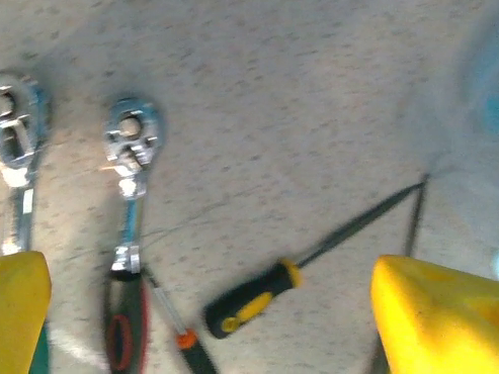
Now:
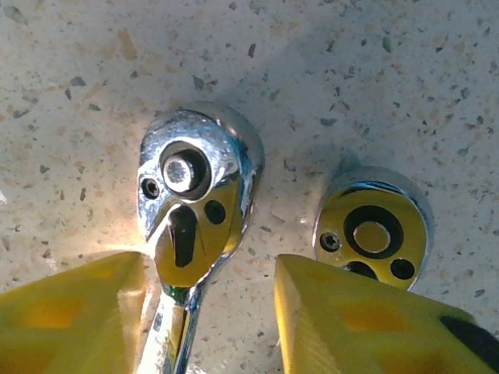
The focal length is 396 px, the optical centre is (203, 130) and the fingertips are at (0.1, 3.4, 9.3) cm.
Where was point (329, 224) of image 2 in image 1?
[110, 128]
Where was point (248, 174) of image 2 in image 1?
[42, 103]
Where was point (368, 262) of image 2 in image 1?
[133, 142]
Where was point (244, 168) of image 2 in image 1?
[39, 100]
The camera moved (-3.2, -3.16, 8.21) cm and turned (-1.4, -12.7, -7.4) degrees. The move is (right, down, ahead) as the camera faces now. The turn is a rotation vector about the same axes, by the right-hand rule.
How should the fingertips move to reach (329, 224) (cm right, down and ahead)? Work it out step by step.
Match in image 1: (110, 128)
Lens distortion: small
Corrected for the turn = (110, 128) rotated by (1.4, 12.7, 7.4) degrees = (201, 112)
Disparity in x = 201 − 329 = -128 px
Pixels from centre = 201 − 203 = -2 px
Depth = (focal length × move right − pixels from centre × move ahead) ÷ disparity = (396 × (-3.2) − (-2) × 8.21) ÷ (-128) = (-1267.2 − (-16.42)) ÷ (-128) = -1250.78 ÷ (-128) = 9.8 cm
Right of the camera = (x − centre x) × depth ÷ focal length = (329 − 203) × 9.8 ÷ 396 = 3.1 cm
Down from the camera = (y − centre y) × depth ÷ focal length = (224 − 130) × 9.8 ÷ 396 = 2.3 cm
From the fingertips = (right, down, depth) − fingertips = (3.1, 2.3, 9.8) − (0.1, 3.4, 9.3) = (3.0, -1.1, 0.5) cm
Between the fingers? maybe
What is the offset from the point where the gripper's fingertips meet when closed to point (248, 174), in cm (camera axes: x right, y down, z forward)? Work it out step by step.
Match in image 1: (42, 103)
Lens distortion: small
Corrected for the turn = (42, 103) rotated by (1.4, 12.7, 7.4) degrees = (142, 81)
Disparity in x = 142 − 248 = -106 px
Pixels from centre = 142 − 203 = -61 px
Depth = (focal length × move right − pixels from centre × move ahead) ÷ disparity = (396 × (-3.2) − (-61) × 8.21) ÷ (-106) = (-1267.2 − (-500.81)) ÷ (-106) = -766.39 ÷ (-106) = 7.2 cm
Right of the camera = (x − centre x) × depth ÷ focal length = (248 − 203) × 7.2 ÷ 396 = 0.8 cm
Down from the camera = (y − centre y) × depth ÷ focal length = (174 − 130) × 7.2 ÷ 396 = 0.8 cm
From the fingertips = (right, down, depth) − fingertips = (0.8, 0.8, 7.2) − (0.1, 3.4, 9.3) = (0.7, -2.6, -2.1) cm
Between the fingers? no
